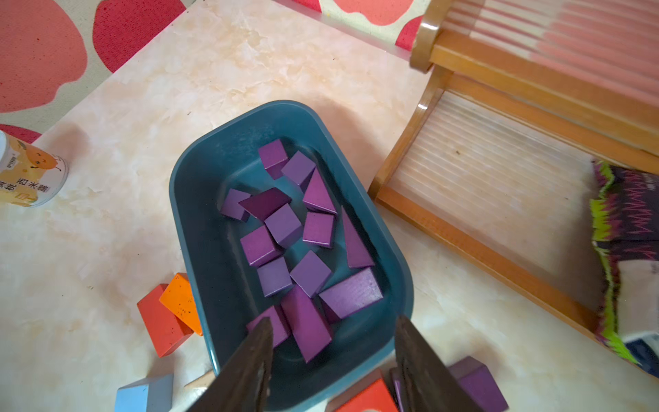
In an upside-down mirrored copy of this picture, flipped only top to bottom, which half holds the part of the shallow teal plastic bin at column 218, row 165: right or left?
Left
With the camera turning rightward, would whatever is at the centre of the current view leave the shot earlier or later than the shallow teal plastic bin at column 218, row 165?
Later
